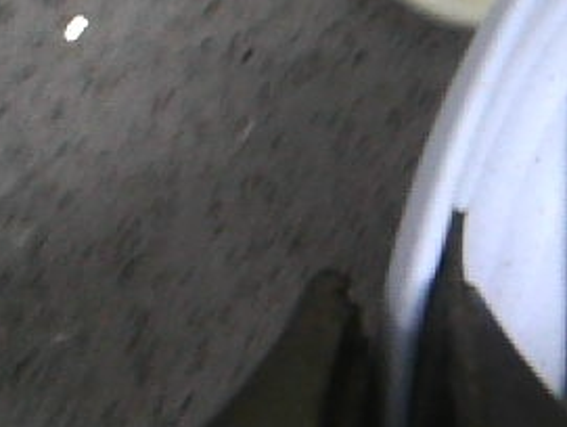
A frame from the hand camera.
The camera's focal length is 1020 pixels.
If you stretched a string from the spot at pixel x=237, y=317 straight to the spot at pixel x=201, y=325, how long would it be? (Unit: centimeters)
It's about 0.7 cm.

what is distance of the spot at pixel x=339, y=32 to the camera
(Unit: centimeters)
The camera is 23.1 cm from the spot at pixel x=339, y=32.

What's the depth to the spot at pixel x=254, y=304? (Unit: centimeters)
The spot at pixel x=254, y=304 sits about 22.0 cm away.

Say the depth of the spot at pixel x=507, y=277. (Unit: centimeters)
I'd estimate 16.4 cm.

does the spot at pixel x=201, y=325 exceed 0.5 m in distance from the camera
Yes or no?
no

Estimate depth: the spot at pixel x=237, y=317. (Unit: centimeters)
It's roughly 21.9 cm from the lens.

